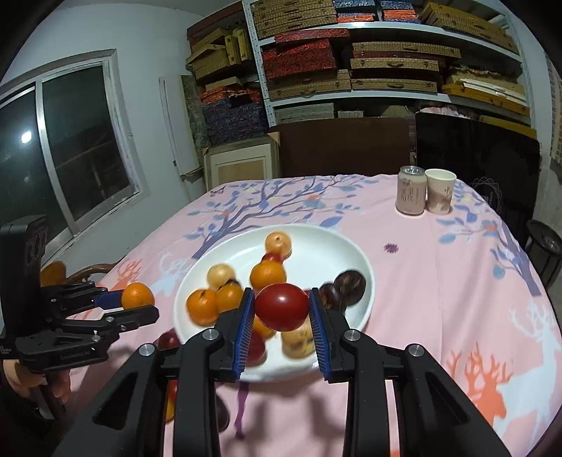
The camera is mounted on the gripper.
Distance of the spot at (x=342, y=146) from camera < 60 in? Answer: yep
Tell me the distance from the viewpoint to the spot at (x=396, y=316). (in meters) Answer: Around 0.22 m.
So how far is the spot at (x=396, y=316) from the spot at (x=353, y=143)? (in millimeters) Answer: About 1200 mm.
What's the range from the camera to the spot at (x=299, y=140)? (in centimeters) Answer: About 129 cm.
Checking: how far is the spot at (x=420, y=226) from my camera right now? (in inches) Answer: 14 in from the camera.
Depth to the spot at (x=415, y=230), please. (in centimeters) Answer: It's roughly 35 cm from the lens.
